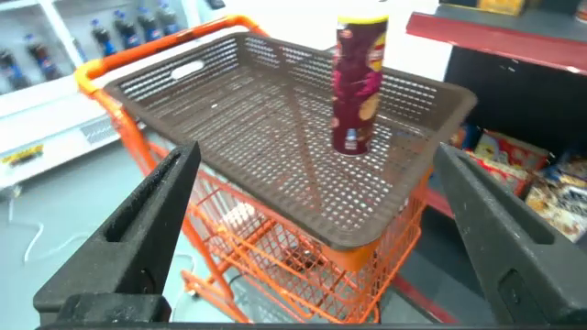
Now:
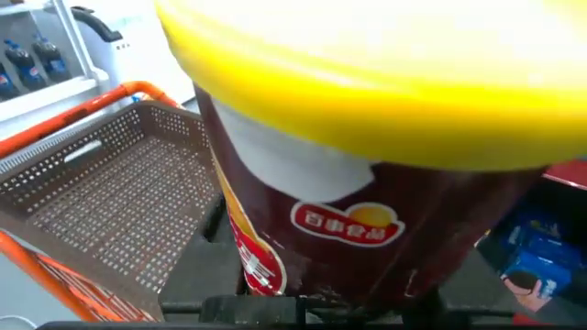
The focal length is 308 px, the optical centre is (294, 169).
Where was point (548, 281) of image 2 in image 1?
out of view
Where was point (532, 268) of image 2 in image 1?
out of view
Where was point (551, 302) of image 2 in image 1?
out of view
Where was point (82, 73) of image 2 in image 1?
hidden
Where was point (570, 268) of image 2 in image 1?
out of view
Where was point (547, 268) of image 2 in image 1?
out of view
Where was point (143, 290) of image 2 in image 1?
[224, 169]
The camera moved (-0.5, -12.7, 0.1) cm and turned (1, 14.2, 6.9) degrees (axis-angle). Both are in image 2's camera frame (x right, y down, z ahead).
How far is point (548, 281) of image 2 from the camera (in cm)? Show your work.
In image 1: out of view, so can't triangulate
Estimated depth: about 67.1 cm
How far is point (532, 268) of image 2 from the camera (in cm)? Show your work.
In image 1: out of view, so can't triangulate
Estimated depth: about 67.0 cm
